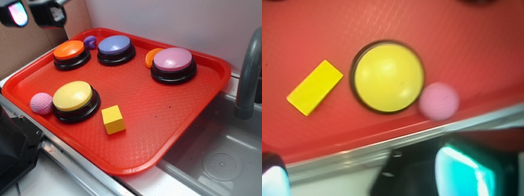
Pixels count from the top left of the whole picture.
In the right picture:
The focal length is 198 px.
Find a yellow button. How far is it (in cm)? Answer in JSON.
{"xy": [388, 77], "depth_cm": 20.4}
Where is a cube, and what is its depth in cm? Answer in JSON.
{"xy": [315, 87], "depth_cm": 22.6}
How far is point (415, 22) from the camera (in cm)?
23.3
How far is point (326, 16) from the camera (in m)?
0.236
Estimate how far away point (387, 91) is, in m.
0.205
